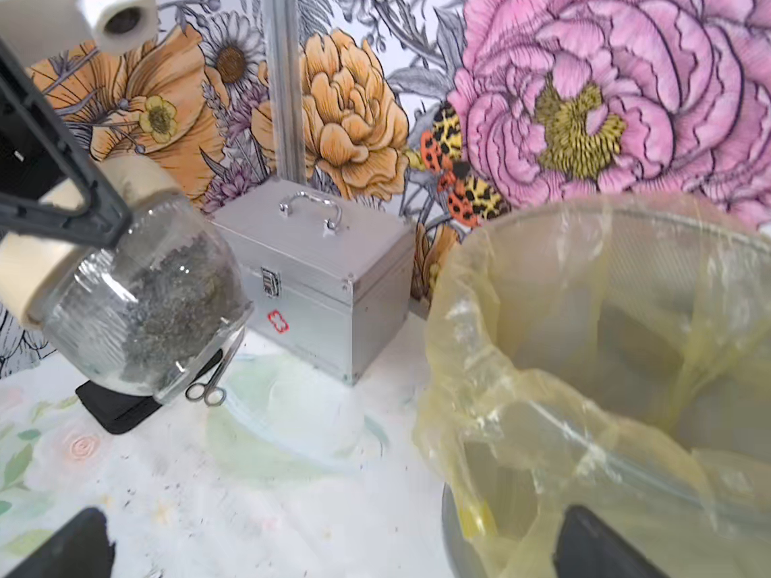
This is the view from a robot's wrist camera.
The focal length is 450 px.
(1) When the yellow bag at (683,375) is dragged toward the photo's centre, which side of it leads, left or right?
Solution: left
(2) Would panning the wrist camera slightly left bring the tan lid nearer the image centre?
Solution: yes
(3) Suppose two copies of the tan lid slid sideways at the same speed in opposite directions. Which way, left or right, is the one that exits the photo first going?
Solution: left
